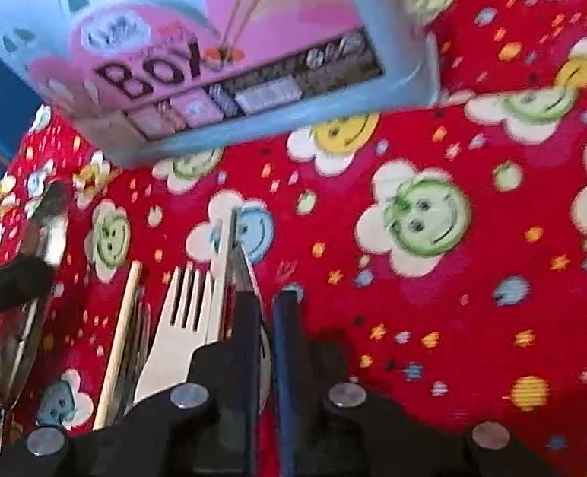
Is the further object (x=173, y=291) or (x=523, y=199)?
(x=173, y=291)

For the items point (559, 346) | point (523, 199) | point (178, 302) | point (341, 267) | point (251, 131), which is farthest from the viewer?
point (251, 131)

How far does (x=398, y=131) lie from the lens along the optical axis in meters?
0.163

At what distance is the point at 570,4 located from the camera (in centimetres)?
16.8

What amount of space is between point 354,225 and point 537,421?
0.089m

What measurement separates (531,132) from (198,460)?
0.433ft

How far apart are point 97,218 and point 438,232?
169 mm

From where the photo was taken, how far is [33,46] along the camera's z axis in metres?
0.174

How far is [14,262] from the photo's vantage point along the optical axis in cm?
18.1

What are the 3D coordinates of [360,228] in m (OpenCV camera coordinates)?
(0.023, -0.003, 0.159)

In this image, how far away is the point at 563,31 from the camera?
0.530 feet

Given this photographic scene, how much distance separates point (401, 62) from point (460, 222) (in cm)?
6.7

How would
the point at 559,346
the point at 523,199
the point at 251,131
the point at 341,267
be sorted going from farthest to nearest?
1. the point at 251,131
2. the point at 341,267
3. the point at 523,199
4. the point at 559,346

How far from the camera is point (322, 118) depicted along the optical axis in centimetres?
18.7

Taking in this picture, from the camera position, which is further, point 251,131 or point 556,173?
point 251,131

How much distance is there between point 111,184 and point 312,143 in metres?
0.118

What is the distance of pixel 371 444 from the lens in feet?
0.236

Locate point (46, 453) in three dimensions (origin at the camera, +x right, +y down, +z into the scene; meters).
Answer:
(-0.042, 0.039, 0.067)

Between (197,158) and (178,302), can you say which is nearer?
(178,302)

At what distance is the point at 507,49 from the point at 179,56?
0.457 ft

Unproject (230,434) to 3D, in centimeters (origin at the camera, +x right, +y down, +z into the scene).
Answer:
(-1.1, 3.6, 8.0)

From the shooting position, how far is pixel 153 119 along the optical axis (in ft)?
0.674

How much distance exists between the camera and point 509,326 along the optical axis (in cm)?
12.0
